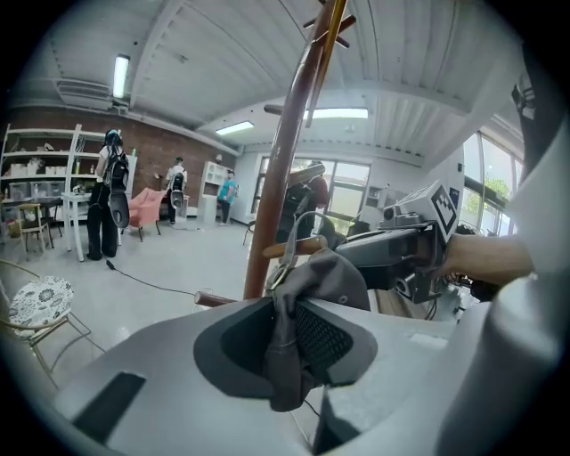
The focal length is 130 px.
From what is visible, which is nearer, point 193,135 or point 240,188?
point 193,135

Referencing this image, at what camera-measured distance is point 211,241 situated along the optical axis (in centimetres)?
260.0

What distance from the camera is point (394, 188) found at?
256.0cm

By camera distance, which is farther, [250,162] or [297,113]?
[250,162]

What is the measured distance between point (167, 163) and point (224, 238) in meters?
2.774

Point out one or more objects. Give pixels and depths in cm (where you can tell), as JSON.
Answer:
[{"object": "short peg", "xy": [302, 247]}, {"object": "coat rack", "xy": [284, 151], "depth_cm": 16.9}]

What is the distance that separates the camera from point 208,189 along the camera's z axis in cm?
406.4

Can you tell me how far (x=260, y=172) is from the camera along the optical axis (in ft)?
14.837

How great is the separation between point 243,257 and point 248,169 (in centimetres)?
351.6

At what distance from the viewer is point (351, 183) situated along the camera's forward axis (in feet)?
10.880

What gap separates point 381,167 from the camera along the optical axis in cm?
265.8

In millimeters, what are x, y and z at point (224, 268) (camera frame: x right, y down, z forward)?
(-867, 572, 1799)

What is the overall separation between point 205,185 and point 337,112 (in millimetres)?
4141

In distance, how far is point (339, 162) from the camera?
11.119 ft

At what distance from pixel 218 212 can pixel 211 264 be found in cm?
313.7

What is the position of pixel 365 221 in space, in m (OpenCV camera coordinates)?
(1.781, -0.167, 2.723)

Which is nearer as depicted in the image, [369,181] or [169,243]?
[169,243]

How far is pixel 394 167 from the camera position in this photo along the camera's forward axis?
249.4 cm
